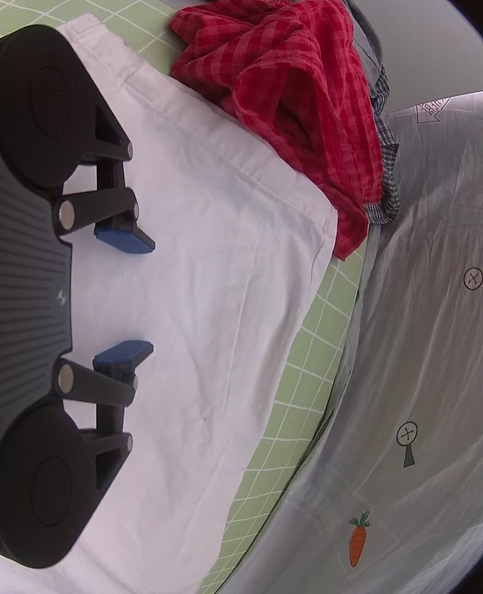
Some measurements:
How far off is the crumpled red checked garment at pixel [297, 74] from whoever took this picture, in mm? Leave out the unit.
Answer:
127
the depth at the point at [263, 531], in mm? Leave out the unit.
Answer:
261
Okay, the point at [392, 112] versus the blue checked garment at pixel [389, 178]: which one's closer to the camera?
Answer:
blue checked garment at pixel [389, 178]
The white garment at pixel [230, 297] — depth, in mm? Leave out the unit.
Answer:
206
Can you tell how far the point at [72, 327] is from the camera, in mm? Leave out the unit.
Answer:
144
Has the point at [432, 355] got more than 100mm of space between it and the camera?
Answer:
yes
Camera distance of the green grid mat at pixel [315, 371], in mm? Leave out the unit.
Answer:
277
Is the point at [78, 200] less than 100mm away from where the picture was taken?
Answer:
yes
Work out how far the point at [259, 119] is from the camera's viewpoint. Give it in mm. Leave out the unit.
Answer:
160
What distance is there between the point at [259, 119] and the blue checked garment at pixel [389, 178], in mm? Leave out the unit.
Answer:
262
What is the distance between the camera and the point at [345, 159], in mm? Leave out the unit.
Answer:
176
